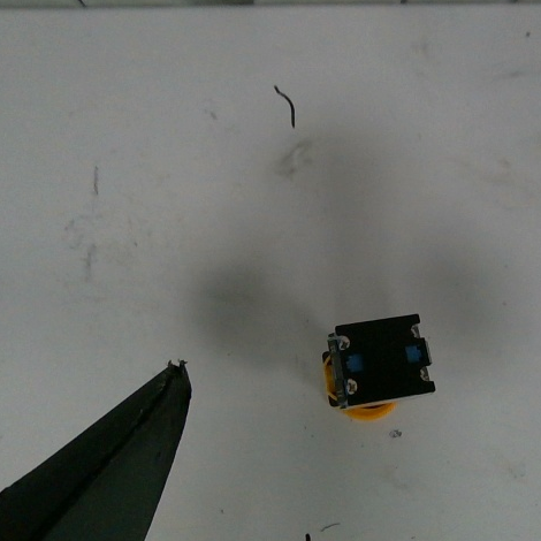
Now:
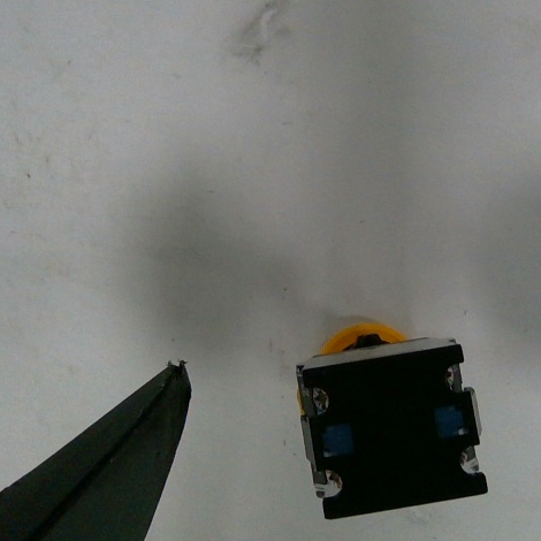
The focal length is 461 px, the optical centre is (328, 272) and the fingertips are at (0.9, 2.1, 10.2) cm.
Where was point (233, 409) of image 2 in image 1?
[268, 403]
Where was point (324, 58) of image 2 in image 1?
[333, 177]
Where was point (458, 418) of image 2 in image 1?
[418, 352]
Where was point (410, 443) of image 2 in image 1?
[393, 364]
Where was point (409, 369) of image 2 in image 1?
[391, 325]
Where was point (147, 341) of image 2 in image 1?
[210, 354]
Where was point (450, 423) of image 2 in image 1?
[414, 354]
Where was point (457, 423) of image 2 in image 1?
[418, 354]
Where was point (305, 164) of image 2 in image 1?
[320, 241]
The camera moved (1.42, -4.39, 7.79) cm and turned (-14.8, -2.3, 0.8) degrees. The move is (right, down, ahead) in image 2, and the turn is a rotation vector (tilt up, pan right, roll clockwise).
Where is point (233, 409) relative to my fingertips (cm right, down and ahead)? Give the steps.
In image 1: (268, 403)
Lens distortion: small
With the camera's turn undone = (268, 403) rotated by (14.8, 2.3, -0.8) degrees = (290, 281)
Disparity in y = 281 - 409 = -128 px
Pixels from centre = 281 - 272 = 9 px
Depth = (focal length · move down - pixels from centre · move ahead) / disparity = (461 · (-4.39) - 9 · 7.79) / (-128) = (-2023.79 - 70.11) / (-128) = -2093.9 / (-128) = 16.4 cm
Right of the camera = (x - centre x) · depth / focal length = (233 - 328) · 16.4 / 461 = -3.4 cm
Down from the camera = (y - centre y) · depth / focal length = (409 - 272) · 16.4 / 461 = 4.9 cm
From the fingertips = (right, down, depth) - fingertips = (-3.4, 4.9, 16.4) - (0.9, 2.1, 10.2) = (-4.3, 2.8, 6.2) cm
If I closed now, would that point be between the fingertips? no
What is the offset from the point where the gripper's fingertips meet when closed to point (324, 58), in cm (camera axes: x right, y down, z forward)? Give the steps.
In image 1: (333, 177)
Lens distortion: small
With the camera's turn undone = (333, 177) rotated by (14.8, 2.3, -0.8) degrees = (351, 42)
Disparity in x = 351 - 324 = 27 px
Pixels from centre = 351 - 328 = 23 px
Depth = (focal length · move right - pixels from centre · move ahead) / disparity = (461 · 1.42 - 23 · 7.79) / 27 = (654.62 - 179.17) / 27 = 475.45 / 27 = 17.6 cm
Right of the camera = (x - centre x) · depth / focal length = (324 - 328) · 17.6 / 461 = -0.2 cm
Down from the camera = (y - centre y) · depth / focal length = (58 - 272) · 17.6 / 461 = -8.2 cm
From the fingertips = (right, down, depth) - fingertips = (-0.2, -8.2, 17.6) - (0.9, 2.1, 10.2) = (-1.1, -10.3, 7.4) cm
If I closed now, would that point be between the fingertips? no
